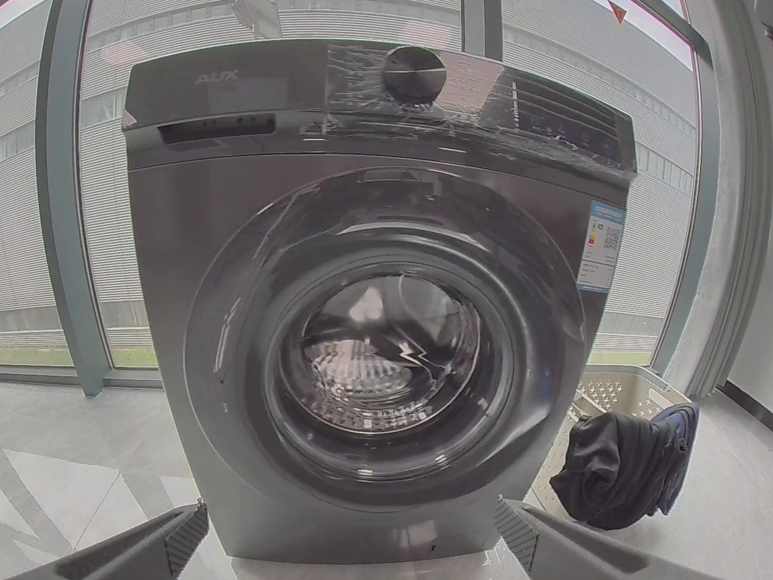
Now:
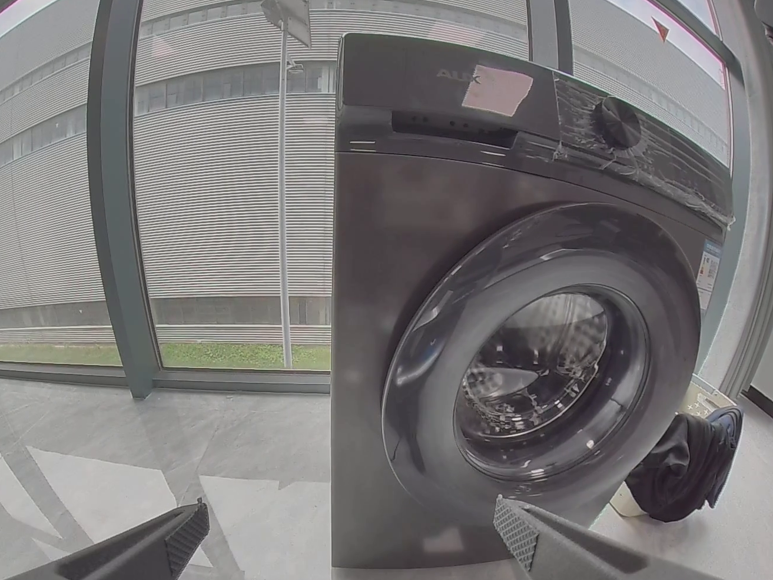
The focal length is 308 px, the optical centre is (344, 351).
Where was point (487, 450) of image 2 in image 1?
[346, 446]
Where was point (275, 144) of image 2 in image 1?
hidden
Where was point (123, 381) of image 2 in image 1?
[76, 381]
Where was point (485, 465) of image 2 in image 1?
[334, 463]
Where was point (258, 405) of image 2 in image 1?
hidden
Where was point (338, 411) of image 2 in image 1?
[174, 406]
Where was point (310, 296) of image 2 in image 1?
hidden
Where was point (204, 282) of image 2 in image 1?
hidden
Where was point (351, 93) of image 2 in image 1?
[129, 119]
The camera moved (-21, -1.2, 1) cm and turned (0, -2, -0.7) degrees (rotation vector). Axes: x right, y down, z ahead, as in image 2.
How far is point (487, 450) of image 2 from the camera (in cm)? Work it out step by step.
Match in image 1: (346, 446)
Lens distortion: too large to triangulate
Estimated depth ≈ 45.2 cm
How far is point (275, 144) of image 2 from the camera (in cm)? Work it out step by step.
Match in image 1: hidden, so can't triangulate
Estimated depth ≈ 85.1 cm
